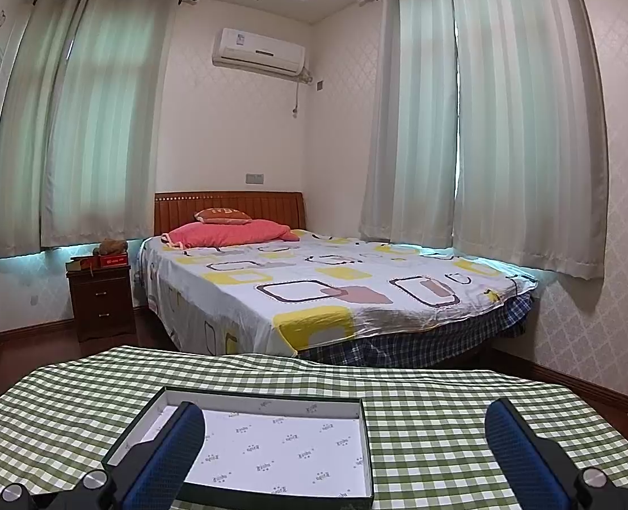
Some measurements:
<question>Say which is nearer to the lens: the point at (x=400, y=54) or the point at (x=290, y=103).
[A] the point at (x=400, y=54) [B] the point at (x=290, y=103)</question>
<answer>A</answer>
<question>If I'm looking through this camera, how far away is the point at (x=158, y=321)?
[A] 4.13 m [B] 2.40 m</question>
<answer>B</answer>
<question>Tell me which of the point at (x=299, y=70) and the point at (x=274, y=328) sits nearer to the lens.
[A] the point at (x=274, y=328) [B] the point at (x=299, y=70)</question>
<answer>A</answer>
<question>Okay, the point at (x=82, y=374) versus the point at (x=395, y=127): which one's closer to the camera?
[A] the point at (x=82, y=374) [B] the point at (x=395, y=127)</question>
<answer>A</answer>
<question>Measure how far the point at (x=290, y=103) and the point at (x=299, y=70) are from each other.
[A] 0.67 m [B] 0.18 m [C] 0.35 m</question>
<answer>C</answer>
